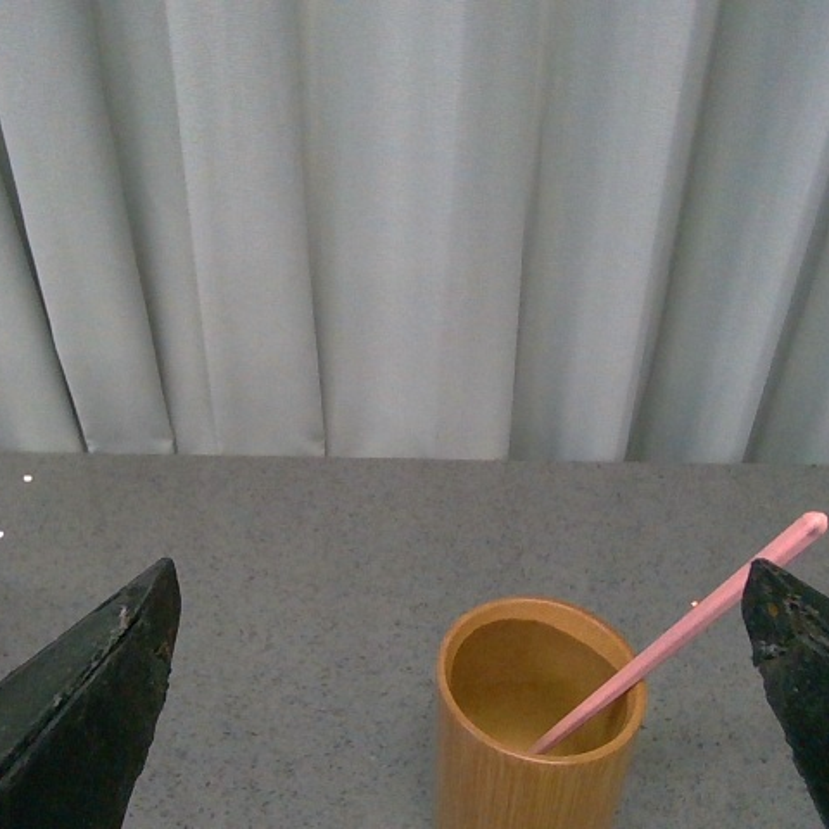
- What is the lateral distance, with direction, from the gripper tips to the cup located at (x=522, y=660)? Reply in plain English.
- Probably 53 millimetres right.
- With 400 millimetres more along my pointing direction, would I still be short of the cup located at (x=522, y=660)? Write 1 for yes and 0 for no.
- 0
- Find how much the cup located at (x=522, y=660) is above or below the end effector axis, per the wrist camera. Reply in plain English.
- That's 187 millimetres down, gripper frame.
